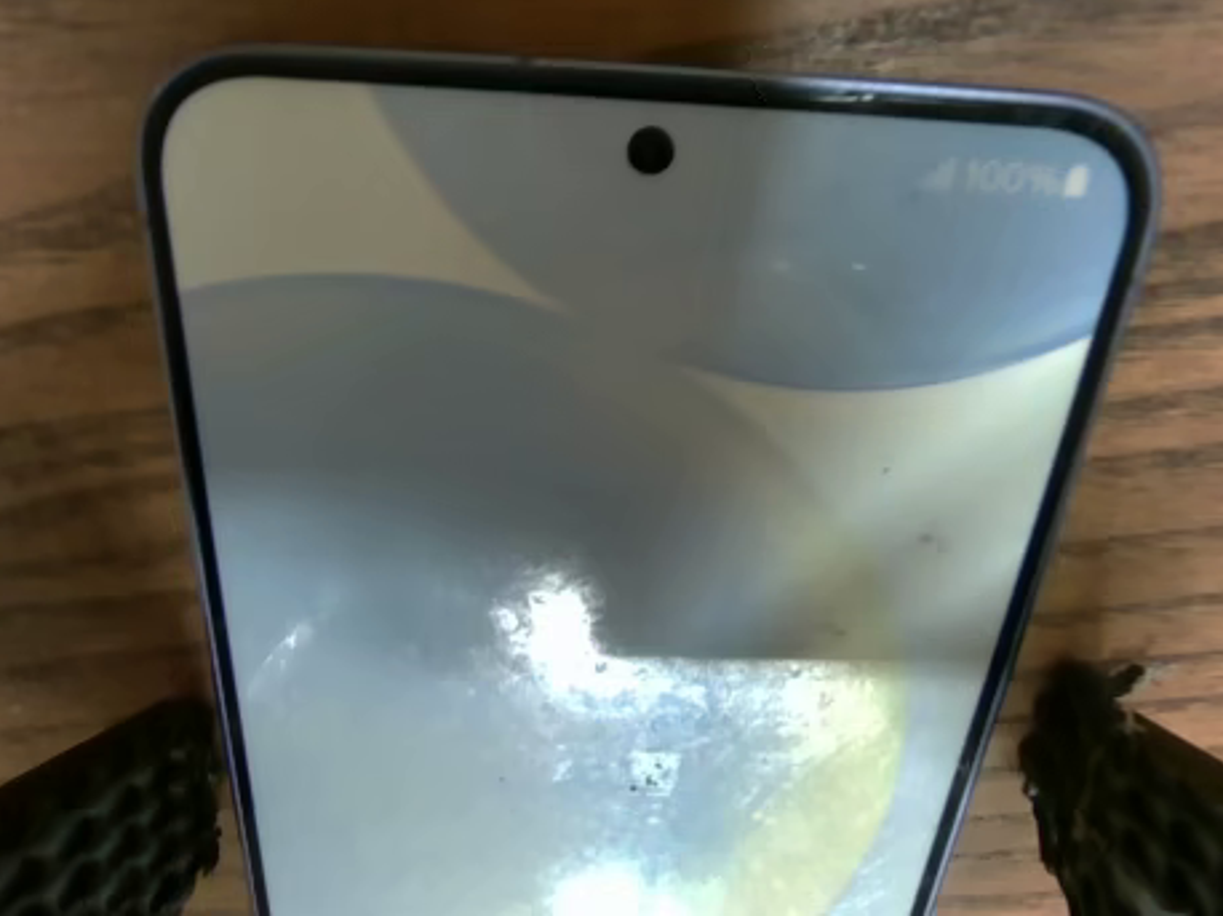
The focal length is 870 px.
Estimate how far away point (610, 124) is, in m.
0.069
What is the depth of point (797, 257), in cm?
7.3
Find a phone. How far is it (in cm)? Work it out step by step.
Location: (639, 337)
Edge pixels: (188, 482), (1069, 482)
Span in pixels = 1069 - 188 = 881 px
True span ≈ 8.3 cm
Depth = focal length · true span / span in pixels = 870 · 8.3 / 881 = 8.2 cm
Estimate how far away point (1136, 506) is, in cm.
8.3
